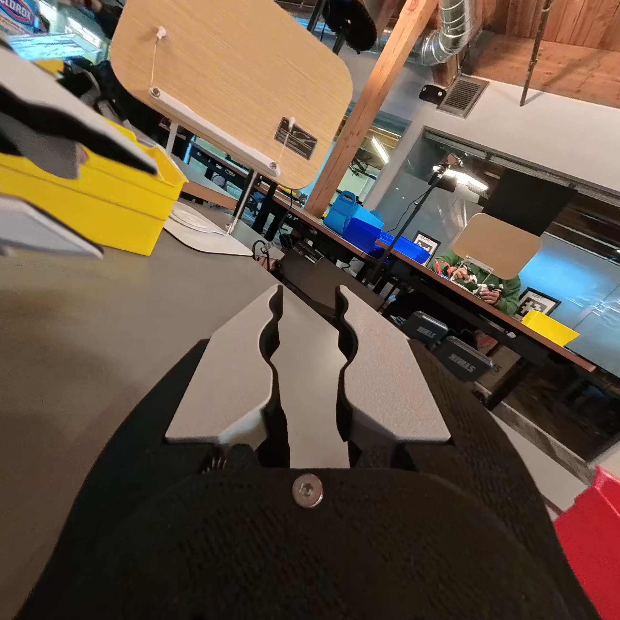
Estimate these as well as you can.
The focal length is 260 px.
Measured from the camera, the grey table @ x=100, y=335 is 0.185 meters away.
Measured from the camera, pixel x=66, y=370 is 0.153 meters away.
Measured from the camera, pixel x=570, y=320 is 2.858 meters away.
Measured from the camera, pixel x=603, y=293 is 2.708 meters away.
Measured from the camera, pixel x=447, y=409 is 0.070 meters away.
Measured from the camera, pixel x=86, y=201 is 0.249 meters away.
